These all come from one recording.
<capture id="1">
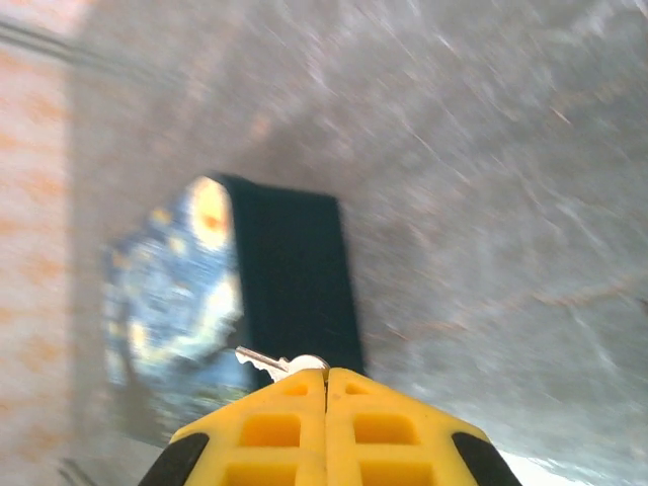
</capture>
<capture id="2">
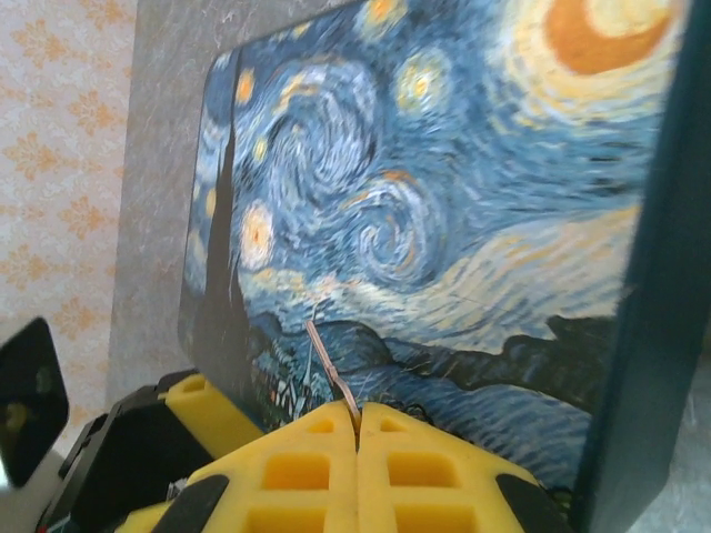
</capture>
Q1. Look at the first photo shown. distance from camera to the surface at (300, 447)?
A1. The distance from the camera to the surface at (300, 447) is 2.4 in.

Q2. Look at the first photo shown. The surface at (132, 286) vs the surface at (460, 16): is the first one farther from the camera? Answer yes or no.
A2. yes

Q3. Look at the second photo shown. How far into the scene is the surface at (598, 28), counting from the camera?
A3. The surface at (598, 28) lies at roughly 2.6 in from the camera.

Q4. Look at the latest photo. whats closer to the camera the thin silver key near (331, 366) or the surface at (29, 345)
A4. Looking at the thin silver key near (331, 366) and the surface at (29, 345), what sits nearer the lens is the thin silver key near (331, 366).

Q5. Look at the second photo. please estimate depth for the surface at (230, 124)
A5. The surface at (230, 124) sits 6.3 in from the camera.

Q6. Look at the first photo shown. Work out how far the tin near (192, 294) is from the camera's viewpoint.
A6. The tin near (192, 294) lies at roughly 7.4 in from the camera.

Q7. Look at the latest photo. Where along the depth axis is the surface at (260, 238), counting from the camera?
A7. The estimated depth of the surface at (260, 238) from the camera is 5.6 in.

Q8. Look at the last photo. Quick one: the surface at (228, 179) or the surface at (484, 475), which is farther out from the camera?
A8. Comparing how far the surface at (484, 475) and the surface at (228, 179) are from the camera, the farther is the surface at (228, 179).

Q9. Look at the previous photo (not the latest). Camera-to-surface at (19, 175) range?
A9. From where the picture was taken, the surface at (19, 175) is about 26.1 in away.

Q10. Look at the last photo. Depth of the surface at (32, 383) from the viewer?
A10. Along the camera's viewing axis, the surface at (32, 383) is 5.7 in out.

